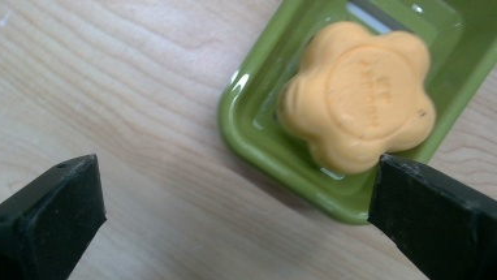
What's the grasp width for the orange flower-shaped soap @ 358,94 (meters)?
Approx. 0.063 meters
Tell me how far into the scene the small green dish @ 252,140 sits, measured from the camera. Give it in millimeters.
Approx. 123 millimeters
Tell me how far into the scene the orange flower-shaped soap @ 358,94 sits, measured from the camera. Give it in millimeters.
Approx. 112 millimeters
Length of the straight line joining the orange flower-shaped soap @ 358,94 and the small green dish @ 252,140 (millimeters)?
Approx. 46 millimeters
